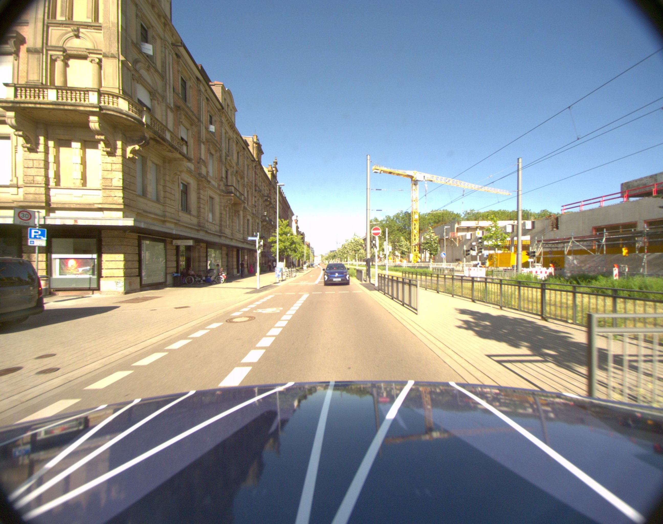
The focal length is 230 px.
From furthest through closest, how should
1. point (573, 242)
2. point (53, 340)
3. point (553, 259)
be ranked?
point (553, 259) → point (573, 242) → point (53, 340)

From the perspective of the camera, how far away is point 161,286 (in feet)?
46.4

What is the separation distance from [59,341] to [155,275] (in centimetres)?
897

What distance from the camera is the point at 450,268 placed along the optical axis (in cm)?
2888

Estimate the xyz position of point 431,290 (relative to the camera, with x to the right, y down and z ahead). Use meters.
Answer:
(6.07, 1.58, 14.40)

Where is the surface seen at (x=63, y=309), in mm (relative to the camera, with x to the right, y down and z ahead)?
(-10180, 1702, 8810)

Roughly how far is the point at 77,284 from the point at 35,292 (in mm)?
6197

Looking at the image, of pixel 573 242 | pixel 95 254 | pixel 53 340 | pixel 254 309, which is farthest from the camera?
pixel 573 242

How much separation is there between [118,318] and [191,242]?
26.2 feet

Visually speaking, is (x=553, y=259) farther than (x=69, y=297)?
Yes

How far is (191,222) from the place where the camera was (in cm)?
1758

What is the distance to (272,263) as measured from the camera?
3897 centimetres

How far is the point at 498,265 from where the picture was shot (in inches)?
1320

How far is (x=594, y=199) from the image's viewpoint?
2597 centimetres

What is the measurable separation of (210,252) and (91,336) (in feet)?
53.2

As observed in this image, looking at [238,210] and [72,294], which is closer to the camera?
[72,294]

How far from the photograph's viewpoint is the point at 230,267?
2544cm

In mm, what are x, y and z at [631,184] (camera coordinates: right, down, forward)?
(52328, -13950, 40736)

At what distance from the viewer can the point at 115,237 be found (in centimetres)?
1104

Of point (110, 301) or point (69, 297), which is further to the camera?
point (69, 297)

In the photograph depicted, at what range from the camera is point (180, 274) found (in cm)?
1642

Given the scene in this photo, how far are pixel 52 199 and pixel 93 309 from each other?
6.59 meters

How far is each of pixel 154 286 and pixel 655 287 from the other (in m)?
23.5
